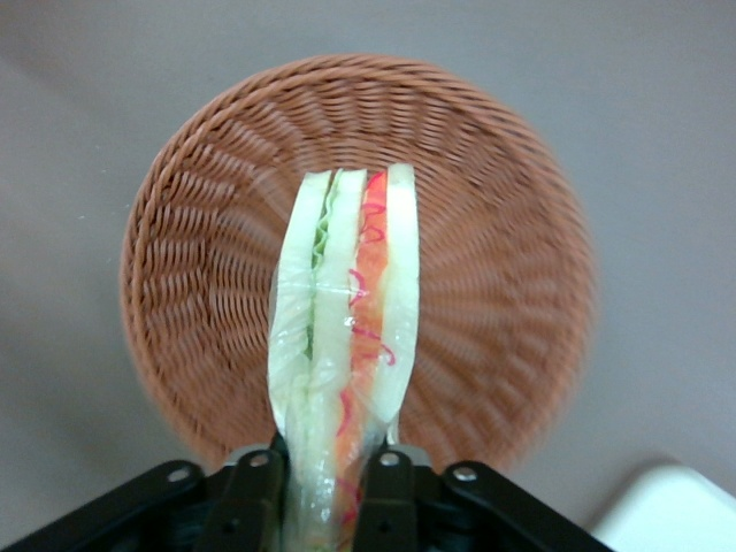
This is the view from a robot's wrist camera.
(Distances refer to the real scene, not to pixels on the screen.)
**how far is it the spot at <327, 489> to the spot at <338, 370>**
Around 3.2 centimeters.

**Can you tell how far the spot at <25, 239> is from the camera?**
Looks like 33.2 centimeters.

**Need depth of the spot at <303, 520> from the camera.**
The camera is 11.6 centimeters from the spot at <303, 520>.

